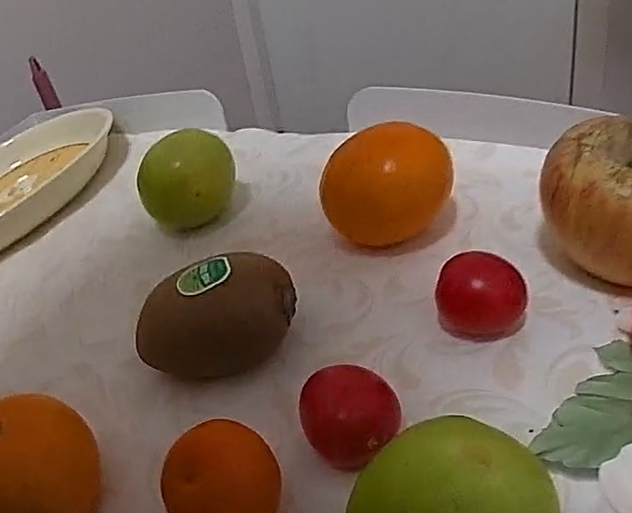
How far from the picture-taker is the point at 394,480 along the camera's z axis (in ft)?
0.374

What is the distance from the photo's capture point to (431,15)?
1.143 meters

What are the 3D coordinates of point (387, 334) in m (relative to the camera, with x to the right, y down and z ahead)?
(0.027, 0.029, 0.213)

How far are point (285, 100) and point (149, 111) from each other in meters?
1.082

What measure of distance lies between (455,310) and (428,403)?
35 millimetres

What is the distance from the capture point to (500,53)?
1.112 meters

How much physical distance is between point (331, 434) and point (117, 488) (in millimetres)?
85

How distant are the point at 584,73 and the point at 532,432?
3.525 feet

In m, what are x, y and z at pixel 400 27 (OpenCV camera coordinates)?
(0.155, -0.519, 1.197)

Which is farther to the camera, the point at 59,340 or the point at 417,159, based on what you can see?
the point at 59,340

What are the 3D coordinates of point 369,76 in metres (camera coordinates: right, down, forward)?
(0.105, -0.432, 1.313)

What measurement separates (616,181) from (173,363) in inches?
6.72

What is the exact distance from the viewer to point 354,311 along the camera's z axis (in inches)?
8.97

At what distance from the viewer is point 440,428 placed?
0.123 m

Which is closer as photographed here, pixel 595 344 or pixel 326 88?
pixel 595 344

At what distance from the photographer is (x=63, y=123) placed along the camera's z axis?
48.5 centimetres

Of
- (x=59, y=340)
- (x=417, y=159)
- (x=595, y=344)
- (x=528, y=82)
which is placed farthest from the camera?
(x=528, y=82)

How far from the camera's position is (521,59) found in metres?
1.092

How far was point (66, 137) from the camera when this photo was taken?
48.7 centimetres

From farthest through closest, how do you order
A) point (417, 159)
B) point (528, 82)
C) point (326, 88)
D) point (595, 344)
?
point (326, 88) → point (528, 82) → point (417, 159) → point (595, 344)

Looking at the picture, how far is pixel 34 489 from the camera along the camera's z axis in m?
0.152

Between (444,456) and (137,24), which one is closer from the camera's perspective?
(444,456)

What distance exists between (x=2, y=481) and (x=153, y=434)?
0.064 metres
